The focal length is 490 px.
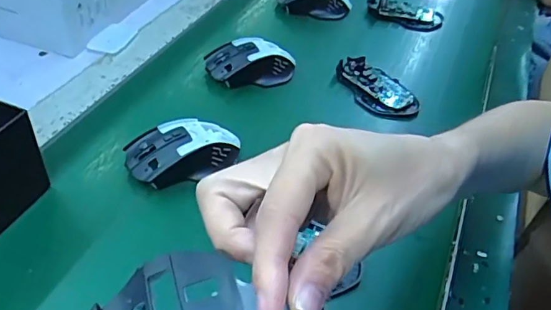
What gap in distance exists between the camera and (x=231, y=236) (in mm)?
196

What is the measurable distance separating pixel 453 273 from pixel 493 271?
4.2 cm

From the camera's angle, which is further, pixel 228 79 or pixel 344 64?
pixel 344 64

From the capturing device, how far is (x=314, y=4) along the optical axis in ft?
2.428

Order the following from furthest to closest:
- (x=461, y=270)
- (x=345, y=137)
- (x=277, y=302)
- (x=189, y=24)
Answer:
(x=189, y=24)
(x=461, y=270)
(x=345, y=137)
(x=277, y=302)

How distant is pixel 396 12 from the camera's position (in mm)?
766

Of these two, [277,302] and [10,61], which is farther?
[10,61]

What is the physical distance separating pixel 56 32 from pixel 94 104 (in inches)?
4.92

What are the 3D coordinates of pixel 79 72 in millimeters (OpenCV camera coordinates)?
(-242, -102, 607)

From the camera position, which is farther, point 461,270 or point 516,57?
point 516,57

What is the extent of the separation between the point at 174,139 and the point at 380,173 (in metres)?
0.291

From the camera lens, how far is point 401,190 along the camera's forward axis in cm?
20.9

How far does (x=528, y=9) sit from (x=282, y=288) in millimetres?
814

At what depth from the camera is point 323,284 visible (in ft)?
0.596

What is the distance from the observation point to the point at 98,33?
0.643 m

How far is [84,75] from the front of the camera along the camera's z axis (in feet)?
1.921

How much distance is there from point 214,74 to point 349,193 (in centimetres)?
41.5

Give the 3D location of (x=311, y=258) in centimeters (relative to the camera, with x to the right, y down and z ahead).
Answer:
(1.3, 3.9, 18.5)

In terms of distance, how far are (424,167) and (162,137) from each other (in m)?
0.301

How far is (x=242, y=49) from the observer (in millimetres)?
602

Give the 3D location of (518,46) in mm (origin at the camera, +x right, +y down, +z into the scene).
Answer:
(363, -161, 761)

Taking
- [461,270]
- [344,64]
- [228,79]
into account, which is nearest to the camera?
[461,270]

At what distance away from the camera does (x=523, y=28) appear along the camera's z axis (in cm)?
77.5
